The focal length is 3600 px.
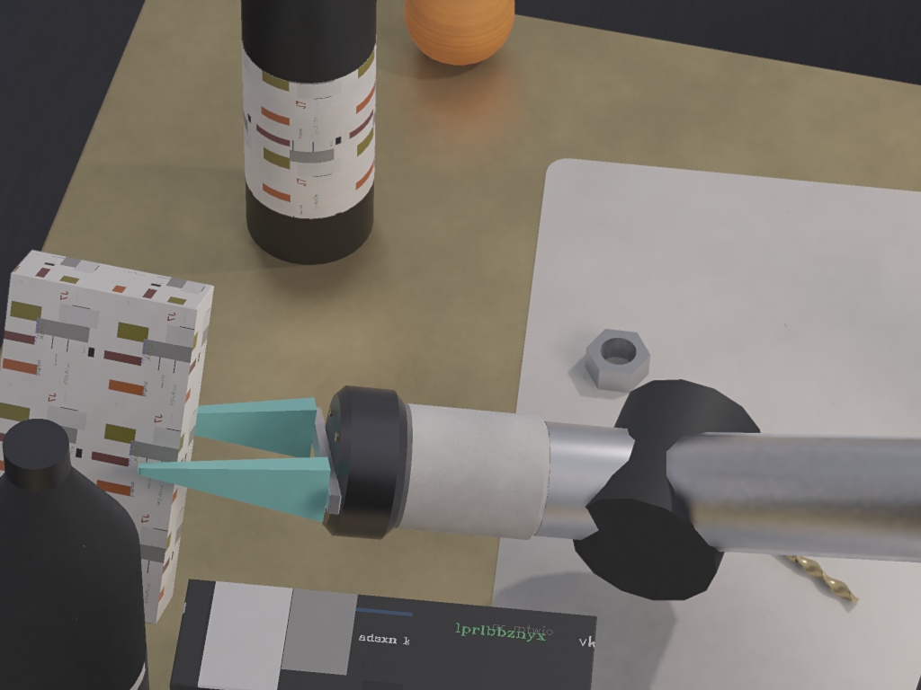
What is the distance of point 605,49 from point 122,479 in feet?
1.82

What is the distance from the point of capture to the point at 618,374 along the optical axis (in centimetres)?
205.1

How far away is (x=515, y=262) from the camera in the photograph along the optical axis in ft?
6.98

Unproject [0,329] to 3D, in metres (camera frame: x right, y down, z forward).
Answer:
(-0.387, -0.013, 3.033)

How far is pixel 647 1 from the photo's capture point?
332.1 cm

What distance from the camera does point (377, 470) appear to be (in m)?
1.83

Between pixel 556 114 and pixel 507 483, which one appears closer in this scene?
pixel 507 483

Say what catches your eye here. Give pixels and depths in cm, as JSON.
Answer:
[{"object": "box", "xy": [111, 385], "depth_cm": 181.4}]

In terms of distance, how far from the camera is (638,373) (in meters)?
2.06

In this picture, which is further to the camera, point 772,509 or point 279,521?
point 279,521

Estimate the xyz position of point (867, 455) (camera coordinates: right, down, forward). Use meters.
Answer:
(0.197, 0.053, 1.746)

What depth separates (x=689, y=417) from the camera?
6.164ft

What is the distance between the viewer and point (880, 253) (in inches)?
84.22

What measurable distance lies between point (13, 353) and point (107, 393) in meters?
0.05

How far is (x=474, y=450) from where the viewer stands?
1.85m

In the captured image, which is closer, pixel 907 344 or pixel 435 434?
pixel 435 434

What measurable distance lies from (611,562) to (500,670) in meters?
0.33

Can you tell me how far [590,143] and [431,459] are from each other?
1.337 feet
